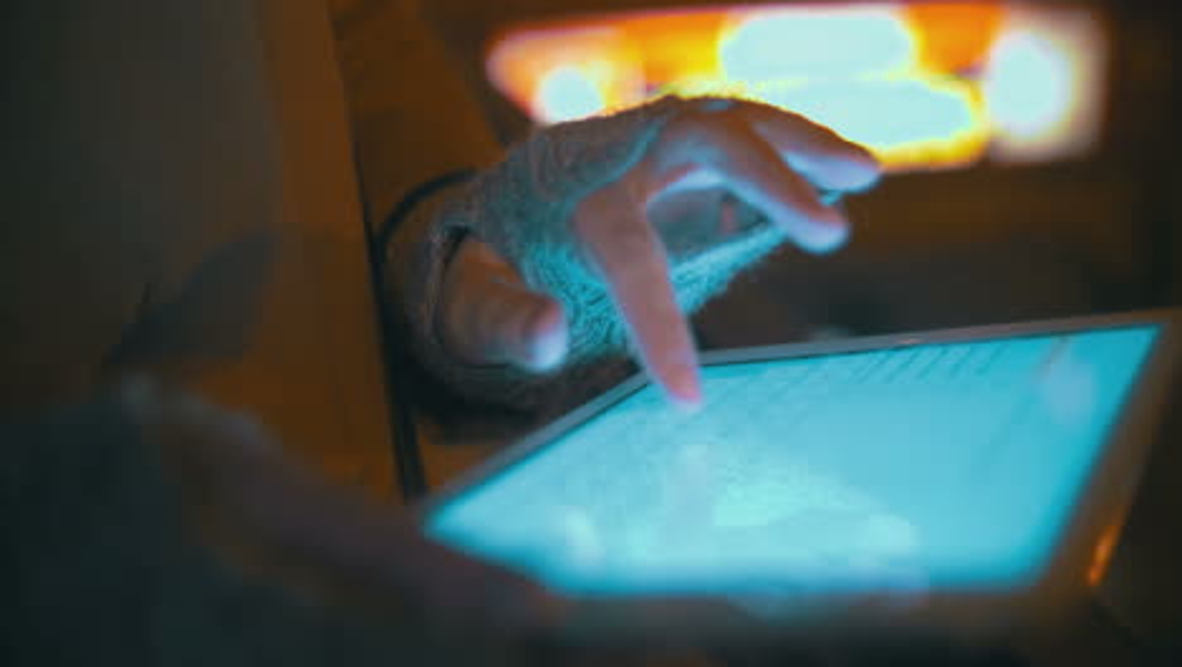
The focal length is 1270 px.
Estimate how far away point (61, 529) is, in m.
0.29
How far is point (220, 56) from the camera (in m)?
0.44
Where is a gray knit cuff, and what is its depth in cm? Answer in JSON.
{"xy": [554, 251], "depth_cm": 40.0}
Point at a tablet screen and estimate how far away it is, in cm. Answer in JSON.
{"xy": [817, 473], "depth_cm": 34.3}
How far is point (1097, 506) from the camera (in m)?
0.30
